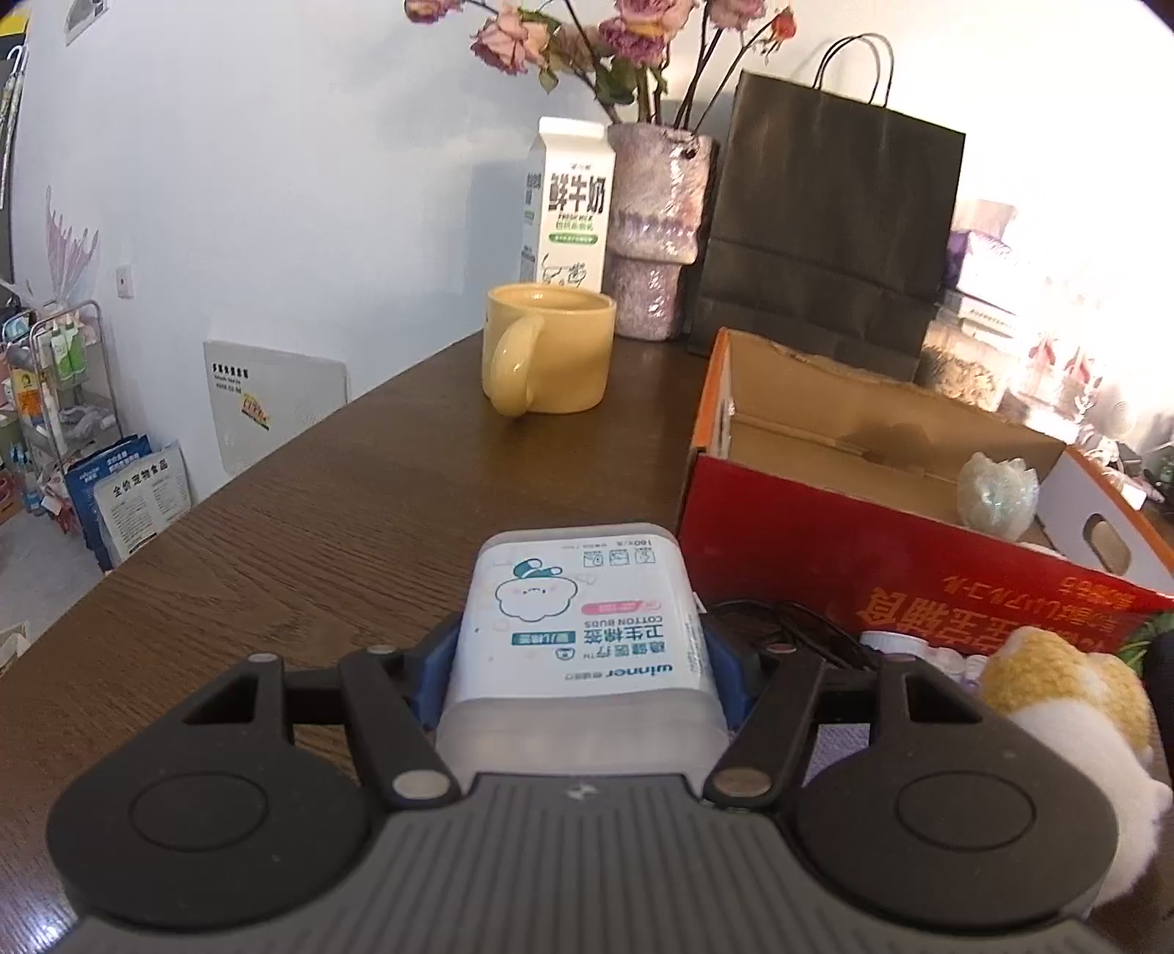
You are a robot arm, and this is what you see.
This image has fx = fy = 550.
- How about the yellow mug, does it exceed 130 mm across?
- no
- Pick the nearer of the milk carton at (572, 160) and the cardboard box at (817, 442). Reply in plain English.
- It looks like the cardboard box is nearer.
